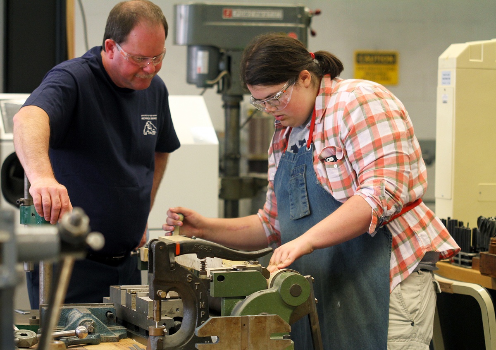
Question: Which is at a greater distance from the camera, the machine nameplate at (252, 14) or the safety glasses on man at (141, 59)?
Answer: the machine nameplate

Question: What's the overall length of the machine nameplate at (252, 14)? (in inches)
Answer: 12.0 in

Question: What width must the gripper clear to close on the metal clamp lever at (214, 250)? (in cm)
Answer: 3.6 cm

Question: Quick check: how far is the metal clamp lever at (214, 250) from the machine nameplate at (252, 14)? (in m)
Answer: 2.147 m

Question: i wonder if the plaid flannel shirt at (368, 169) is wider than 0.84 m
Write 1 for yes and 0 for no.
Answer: 0

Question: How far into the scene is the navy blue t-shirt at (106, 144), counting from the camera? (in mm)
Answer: 2866 mm

